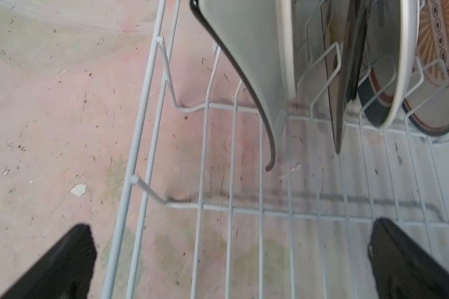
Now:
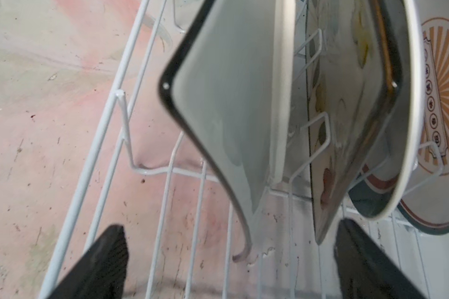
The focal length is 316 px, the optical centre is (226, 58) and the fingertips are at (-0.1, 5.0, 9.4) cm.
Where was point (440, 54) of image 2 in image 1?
out of view
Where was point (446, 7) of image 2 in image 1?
out of view
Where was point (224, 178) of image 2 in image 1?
[249, 84]
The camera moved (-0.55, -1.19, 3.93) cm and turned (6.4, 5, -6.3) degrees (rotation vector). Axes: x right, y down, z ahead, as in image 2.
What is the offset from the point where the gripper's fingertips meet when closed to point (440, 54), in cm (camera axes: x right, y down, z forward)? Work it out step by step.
In image 1: out of view, so can't triangulate
Depth by eye ≈ 25.7 cm
Right of the camera = (x - centre x) · depth / focal length = (440 - 226) · 25.7 / 316 = 17.4 cm
Down from the camera = (y - centre y) · depth / focal length = (54 - 58) · 25.7 / 316 = -0.3 cm
Offset = (right, down, depth) - fingertips = (17.4, -0.3, 25.7) - (-0.1, 5.0, 9.4) = (17.5, -5.3, 16.3) cm
Between the fingers? no
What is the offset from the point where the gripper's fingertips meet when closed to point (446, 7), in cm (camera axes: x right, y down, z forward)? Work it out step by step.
In image 1: out of view, so can't triangulate
Depth by eye ≈ 23.6 cm
Right of the camera ≈ 16.4 cm
Down from the camera ≈ -3.6 cm
Offset = (right, down, depth) - fingertips = (16.4, -3.6, 23.6) - (-0.1, 5.0, 9.4) = (16.5, -8.6, 14.2) cm
Between the fingers? no
